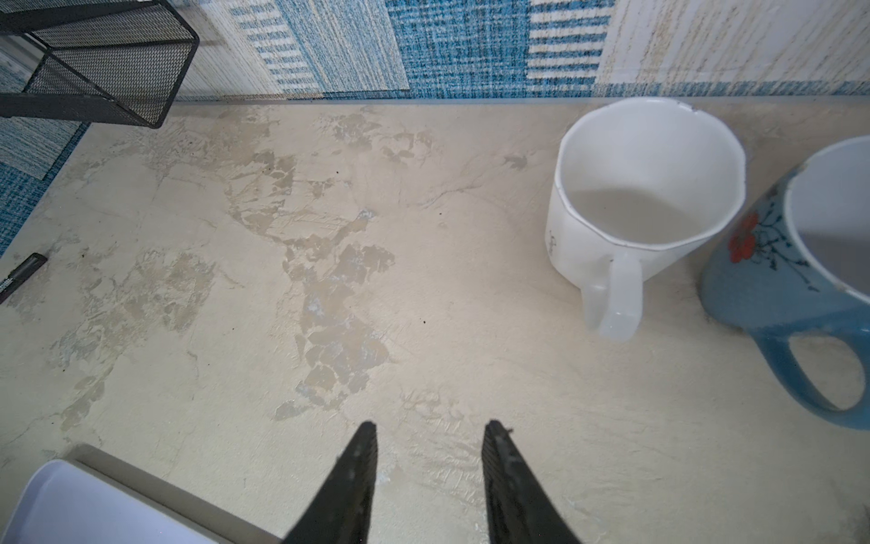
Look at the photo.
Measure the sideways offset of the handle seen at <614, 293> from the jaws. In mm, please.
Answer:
91 mm right, more or less.
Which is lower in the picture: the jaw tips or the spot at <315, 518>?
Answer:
The spot at <315, 518> is lower in the picture.
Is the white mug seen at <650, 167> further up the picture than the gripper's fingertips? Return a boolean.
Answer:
True.
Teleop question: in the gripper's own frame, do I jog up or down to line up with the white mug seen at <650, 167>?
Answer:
For pointing at the white mug seen at <650, 167>, the required vertical shift in the end effector's frame is up.
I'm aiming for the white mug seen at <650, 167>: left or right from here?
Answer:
Right, as far as I can tell.
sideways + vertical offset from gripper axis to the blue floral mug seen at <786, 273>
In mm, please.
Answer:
It's 168 mm right and 22 mm up in the gripper's frame.
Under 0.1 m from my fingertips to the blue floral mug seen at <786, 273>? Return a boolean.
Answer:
False
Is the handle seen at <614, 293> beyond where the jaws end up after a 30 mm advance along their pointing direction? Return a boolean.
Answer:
True
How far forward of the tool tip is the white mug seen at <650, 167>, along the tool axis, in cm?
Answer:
It's 13.8 cm.
